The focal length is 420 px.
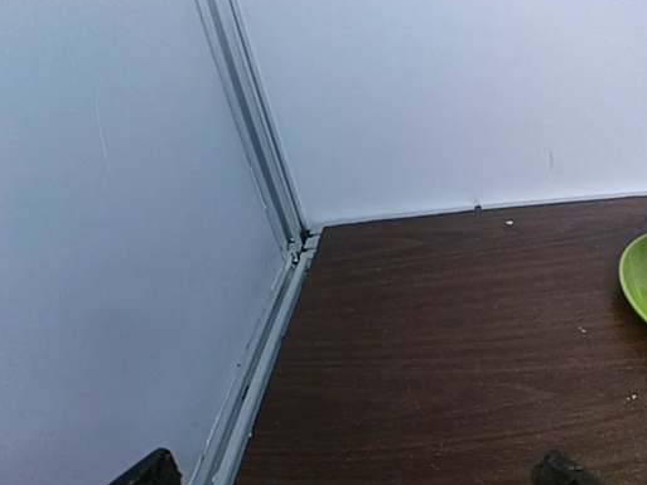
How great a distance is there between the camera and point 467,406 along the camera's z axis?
241mm

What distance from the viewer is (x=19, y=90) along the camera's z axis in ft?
0.60

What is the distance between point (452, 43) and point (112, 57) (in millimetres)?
310

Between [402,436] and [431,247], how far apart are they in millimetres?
206

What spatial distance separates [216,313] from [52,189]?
7.12 inches

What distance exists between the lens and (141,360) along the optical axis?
25.4 centimetres

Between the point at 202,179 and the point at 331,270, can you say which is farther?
the point at 331,270

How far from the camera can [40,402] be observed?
0.569 ft

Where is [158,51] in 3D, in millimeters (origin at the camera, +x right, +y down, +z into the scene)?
(-137, -157, 307)

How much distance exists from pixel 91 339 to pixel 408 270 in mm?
267

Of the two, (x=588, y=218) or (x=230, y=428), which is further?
(x=588, y=218)

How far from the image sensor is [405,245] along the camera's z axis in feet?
1.35

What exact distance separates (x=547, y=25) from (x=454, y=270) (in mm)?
266

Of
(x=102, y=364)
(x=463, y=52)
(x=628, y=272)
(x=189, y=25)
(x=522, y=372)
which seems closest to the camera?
(x=102, y=364)

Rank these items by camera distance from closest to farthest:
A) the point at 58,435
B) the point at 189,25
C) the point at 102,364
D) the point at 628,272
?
the point at 58,435 → the point at 102,364 → the point at 628,272 → the point at 189,25

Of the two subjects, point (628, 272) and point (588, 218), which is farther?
point (588, 218)

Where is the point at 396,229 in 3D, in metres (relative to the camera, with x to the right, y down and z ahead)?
(0.077, -0.013, 0.444)

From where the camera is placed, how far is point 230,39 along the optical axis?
40.4cm

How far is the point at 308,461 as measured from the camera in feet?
0.78

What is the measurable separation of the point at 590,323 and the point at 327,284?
0.23 metres

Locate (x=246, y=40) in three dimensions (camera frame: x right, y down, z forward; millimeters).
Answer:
(-85, -218, 420)

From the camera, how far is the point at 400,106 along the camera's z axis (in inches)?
16.86

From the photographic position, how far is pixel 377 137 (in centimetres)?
45.2
